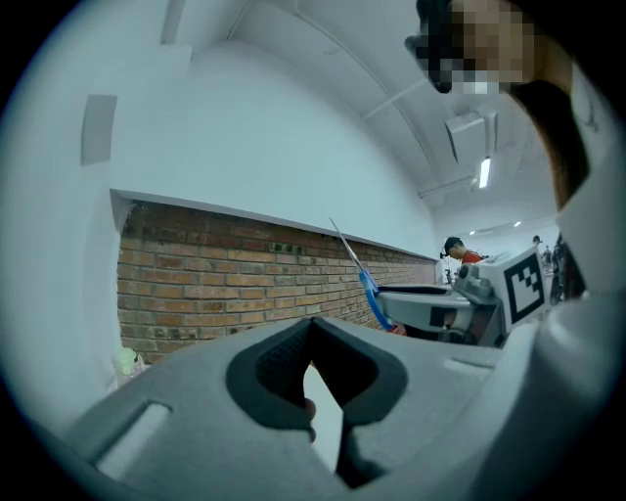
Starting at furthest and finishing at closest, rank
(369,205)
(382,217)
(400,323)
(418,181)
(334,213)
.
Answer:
(418,181) → (382,217) → (369,205) → (334,213) → (400,323)

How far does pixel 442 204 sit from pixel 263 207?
540.3 cm

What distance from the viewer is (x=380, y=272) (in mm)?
1434

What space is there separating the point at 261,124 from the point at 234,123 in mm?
155

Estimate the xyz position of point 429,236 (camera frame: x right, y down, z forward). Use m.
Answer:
(2.790, -0.278, 2.979)

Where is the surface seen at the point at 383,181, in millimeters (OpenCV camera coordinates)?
(817, -766, 1519)

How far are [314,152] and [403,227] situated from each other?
146.1 cm

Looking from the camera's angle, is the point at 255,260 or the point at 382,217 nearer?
the point at 255,260

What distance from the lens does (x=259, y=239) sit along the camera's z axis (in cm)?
72.4

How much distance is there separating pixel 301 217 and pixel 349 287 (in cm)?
67.6

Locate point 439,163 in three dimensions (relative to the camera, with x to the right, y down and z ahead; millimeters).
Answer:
(2698, -1794, 2308)

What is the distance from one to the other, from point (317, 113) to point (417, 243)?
2.20 m

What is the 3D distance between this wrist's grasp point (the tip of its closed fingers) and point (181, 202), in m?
0.64

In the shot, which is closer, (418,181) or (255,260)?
(255,260)

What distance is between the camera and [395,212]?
1580 millimetres

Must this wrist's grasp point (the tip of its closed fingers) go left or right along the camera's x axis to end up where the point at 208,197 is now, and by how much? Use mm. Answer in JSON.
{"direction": "left", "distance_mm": 395}

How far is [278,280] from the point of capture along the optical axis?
0.75 m

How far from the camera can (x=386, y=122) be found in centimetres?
165.3

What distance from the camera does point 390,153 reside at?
2.04m

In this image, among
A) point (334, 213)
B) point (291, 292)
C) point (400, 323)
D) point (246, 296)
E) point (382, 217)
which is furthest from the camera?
point (382, 217)

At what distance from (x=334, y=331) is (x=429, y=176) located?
13.232 feet

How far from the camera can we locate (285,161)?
703 mm

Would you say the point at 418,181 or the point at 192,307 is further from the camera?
the point at 418,181

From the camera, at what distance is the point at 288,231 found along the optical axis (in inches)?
32.73

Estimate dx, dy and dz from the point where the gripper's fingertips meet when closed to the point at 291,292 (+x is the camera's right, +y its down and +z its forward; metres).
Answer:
(-0.124, 0.191, 0.682)

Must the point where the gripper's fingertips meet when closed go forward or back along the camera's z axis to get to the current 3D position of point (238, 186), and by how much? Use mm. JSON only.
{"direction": "forward", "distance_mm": 432}

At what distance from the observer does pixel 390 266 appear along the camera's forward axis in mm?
1600
